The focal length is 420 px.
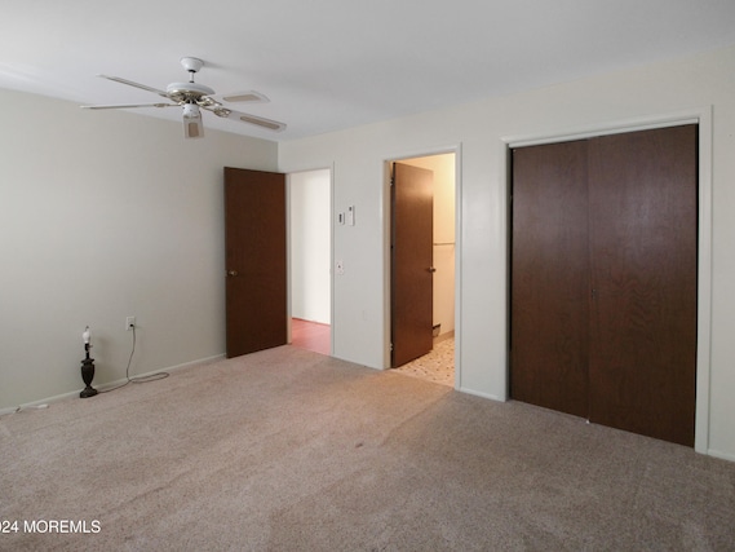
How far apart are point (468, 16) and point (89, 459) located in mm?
3337

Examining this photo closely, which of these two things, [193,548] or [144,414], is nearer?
[193,548]

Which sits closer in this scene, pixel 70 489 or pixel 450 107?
pixel 70 489

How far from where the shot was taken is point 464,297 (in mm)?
3612

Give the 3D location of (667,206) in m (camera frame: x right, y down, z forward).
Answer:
(1.92, -0.45, 2.62)

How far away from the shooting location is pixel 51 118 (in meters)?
3.50

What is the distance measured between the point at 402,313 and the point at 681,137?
2.76m

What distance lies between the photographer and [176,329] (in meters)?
4.39

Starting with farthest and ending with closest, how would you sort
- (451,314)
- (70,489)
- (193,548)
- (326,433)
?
(451,314) → (326,433) → (70,489) → (193,548)

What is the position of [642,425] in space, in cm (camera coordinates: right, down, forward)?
(187, 101, 277)

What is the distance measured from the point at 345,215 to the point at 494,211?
1700 mm

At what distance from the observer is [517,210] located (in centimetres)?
332

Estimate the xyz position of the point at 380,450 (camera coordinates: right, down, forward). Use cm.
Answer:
(9, 111, 268)

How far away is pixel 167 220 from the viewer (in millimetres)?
4272

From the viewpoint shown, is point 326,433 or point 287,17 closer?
point 287,17

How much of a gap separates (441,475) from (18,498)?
2.24 m

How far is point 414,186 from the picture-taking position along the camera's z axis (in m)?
4.50

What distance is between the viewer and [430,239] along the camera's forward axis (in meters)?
4.84

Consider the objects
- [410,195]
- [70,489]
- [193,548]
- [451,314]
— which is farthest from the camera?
[451,314]

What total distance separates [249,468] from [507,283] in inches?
89.9

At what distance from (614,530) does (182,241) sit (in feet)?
13.8

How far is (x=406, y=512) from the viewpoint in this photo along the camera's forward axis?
6.80ft

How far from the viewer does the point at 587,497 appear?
2147mm
